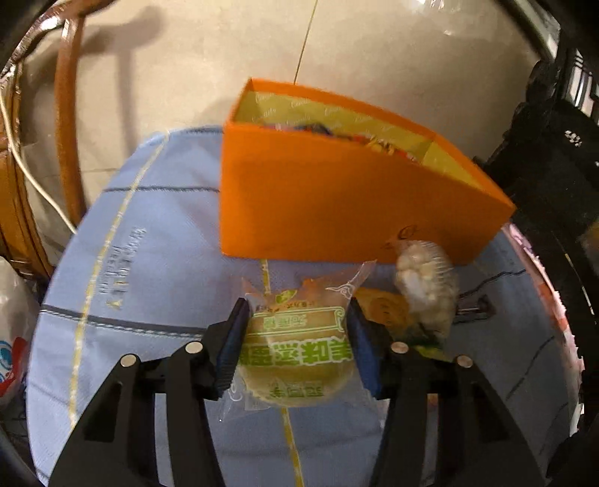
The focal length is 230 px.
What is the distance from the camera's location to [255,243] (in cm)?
16.1

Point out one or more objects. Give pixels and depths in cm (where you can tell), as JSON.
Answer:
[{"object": "blue tablecloth", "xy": [149, 262], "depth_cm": 14.1}, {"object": "open orange box", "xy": [337, 210], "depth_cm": 14.8}, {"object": "orange packet", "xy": [385, 311]}, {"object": "clear-wrapped pale snack", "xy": [427, 284]}, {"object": "black clip", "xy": [476, 310], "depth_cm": 18.0}]

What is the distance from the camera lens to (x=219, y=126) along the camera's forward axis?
1.024 feet

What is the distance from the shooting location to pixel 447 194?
149 mm

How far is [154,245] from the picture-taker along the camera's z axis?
0.499 feet

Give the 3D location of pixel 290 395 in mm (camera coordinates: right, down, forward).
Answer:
(-3, 67, 90)

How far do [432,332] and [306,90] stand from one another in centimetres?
30.6

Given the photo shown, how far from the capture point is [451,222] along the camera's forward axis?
6.87 inches

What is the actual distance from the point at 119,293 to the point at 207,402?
3.59 inches

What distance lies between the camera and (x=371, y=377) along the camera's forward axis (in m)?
0.069

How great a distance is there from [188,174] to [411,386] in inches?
10.12

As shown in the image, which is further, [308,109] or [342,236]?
[308,109]

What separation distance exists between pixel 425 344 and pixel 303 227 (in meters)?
0.119

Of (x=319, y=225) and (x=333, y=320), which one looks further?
(x=319, y=225)

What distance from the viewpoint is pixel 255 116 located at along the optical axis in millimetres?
266

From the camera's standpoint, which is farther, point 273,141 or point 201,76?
point 201,76

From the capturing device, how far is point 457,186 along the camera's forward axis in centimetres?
14.2

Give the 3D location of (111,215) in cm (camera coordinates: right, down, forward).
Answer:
(-17.3, -3.1, 15.9)
